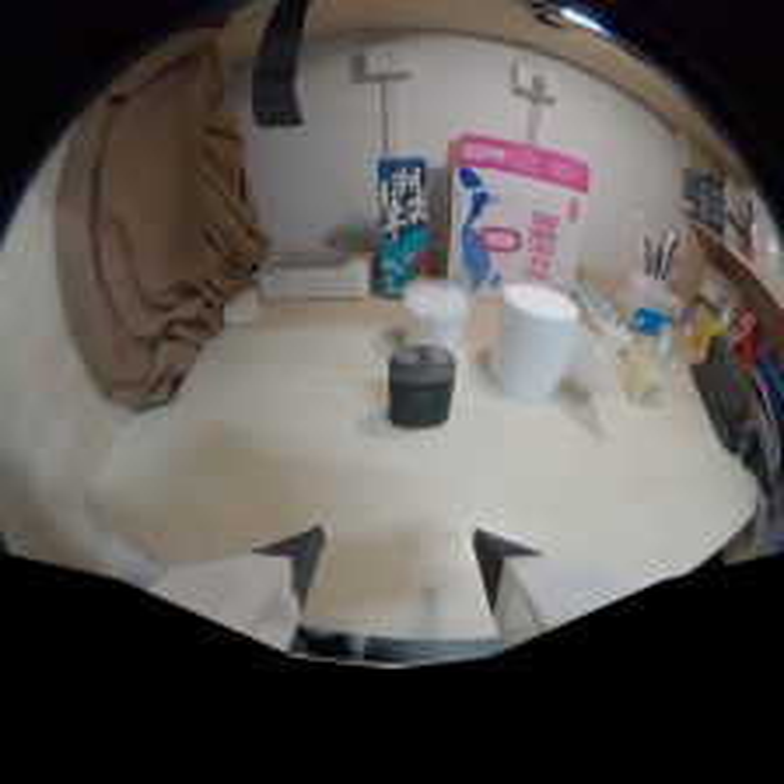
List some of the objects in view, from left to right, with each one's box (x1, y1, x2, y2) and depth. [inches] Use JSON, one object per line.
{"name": "white router box", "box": [256, 248, 374, 301], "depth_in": 18.2}
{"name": "blue carton", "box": [378, 158, 427, 298], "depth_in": 13.9}
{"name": "clear plastic cup", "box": [402, 280, 472, 360], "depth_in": 12.2}
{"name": "pink and white box", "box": [448, 136, 592, 301], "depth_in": 14.4}
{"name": "white paper roll", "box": [490, 284, 581, 402], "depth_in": 10.2}

